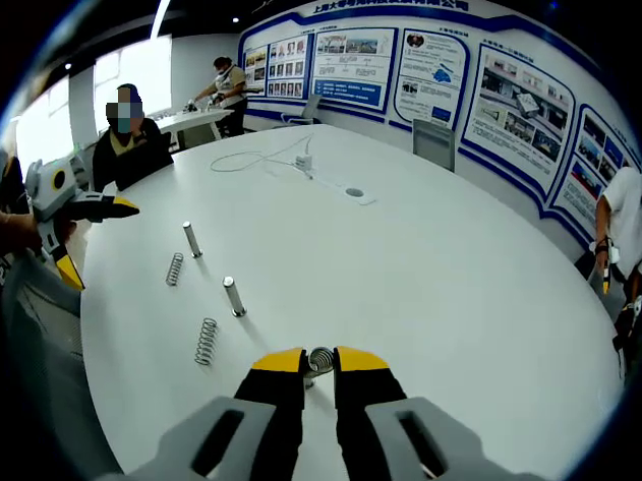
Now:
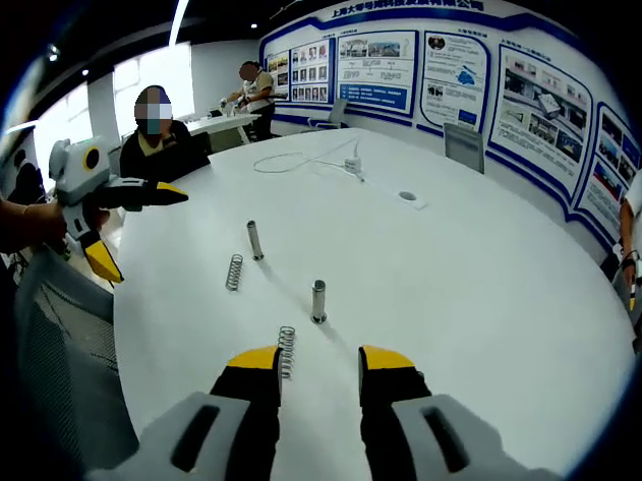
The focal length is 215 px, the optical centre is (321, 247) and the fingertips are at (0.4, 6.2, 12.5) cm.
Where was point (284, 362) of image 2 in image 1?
[205, 350]
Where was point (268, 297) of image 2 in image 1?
[201, 292]
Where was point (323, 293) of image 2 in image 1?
[234, 288]
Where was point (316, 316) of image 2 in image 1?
[237, 310]
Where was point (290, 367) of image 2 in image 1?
[210, 356]
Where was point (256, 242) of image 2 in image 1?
[194, 241]
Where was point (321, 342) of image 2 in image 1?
[241, 335]
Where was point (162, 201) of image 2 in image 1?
[118, 214]
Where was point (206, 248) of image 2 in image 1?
[156, 247]
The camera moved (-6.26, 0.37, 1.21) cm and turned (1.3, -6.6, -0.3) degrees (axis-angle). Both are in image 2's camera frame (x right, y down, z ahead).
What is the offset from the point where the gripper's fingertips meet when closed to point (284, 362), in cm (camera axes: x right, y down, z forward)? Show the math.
Match in image 1: (205, 350)
Lens distortion: too large to triangulate
Depth by eye ≈ 18.1 cm
Right of the camera ≈ -3.5 cm
Down from the camera ≈ 10.9 cm
Offset = (right, down, depth) - fingertips = (-3.5, 10.9, 18.1) - (0.4, 6.2, 12.5) = (-3.9, 4.7, 5.6) cm
If I closed now, would that point be between the fingertips? no
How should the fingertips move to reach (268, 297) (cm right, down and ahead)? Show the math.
Match in image 1: (201, 292)
Lens distortion: too large to triangulate
Depth by eye ≈ 24.0 cm
Right of the camera ≈ -6.2 cm
Down from the camera ≈ 5.8 cm
Offset = (right, down, depth) - fingertips = (-6.2, 5.8, 24.0) - (0.4, 6.2, 12.5) = (-6.6, -0.4, 11.5) cm
If I closed now, would that point be between the fingertips? no
